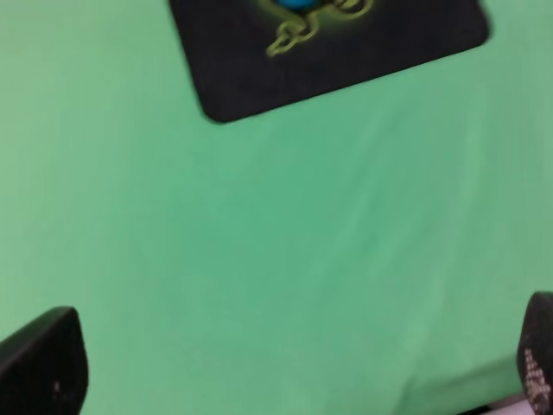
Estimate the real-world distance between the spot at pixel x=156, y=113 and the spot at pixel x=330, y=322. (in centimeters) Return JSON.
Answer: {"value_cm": 22.9}
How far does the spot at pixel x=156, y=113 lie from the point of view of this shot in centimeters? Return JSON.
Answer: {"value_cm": 45.0}
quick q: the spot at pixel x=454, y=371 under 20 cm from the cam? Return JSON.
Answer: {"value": false}
